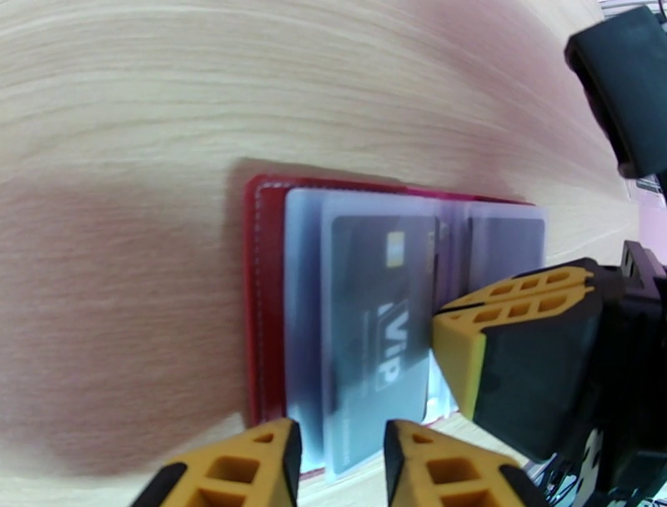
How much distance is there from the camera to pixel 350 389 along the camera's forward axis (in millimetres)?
109

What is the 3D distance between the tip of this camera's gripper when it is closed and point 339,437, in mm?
22

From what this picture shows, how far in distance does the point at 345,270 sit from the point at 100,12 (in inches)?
4.48

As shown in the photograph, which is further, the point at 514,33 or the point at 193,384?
the point at 514,33

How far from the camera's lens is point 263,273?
0.098m

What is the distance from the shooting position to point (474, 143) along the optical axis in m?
0.145

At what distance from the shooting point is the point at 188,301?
0.090 metres

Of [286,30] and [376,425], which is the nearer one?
[286,30]

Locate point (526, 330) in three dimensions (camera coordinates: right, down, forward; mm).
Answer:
(53, 19, 86)

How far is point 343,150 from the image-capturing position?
111 mm

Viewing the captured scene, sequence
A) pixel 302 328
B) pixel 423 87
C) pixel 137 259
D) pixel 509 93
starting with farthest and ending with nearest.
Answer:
pixel 509 93, pixel 423 87, pixel 302 328, pixel 137 259

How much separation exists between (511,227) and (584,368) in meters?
0.087

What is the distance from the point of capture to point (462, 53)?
0.452 feet

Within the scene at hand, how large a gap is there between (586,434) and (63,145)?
178mm

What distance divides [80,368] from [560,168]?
27.7 centimetres

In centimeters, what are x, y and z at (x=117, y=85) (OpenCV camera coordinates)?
(-6.1, -4.8, 7.1)

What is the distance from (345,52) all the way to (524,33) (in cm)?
16.4

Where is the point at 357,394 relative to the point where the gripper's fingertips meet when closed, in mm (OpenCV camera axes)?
(4, -4, 20)

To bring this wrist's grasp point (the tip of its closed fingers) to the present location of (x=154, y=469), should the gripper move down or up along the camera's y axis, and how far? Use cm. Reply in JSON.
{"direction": "down", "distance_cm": 1.9}

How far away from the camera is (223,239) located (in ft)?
0.308

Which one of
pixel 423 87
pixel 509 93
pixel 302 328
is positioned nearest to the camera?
pixel 302 328

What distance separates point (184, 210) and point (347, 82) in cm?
6.8

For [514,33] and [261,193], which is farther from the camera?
[514,33]

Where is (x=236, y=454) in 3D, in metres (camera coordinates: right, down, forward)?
(-0.023, 0.044, 0.068)

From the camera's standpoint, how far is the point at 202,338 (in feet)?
0.305

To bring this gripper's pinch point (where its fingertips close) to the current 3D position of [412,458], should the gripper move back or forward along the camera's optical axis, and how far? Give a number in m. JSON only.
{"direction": "back", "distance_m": 0.022}

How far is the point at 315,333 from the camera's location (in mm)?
103
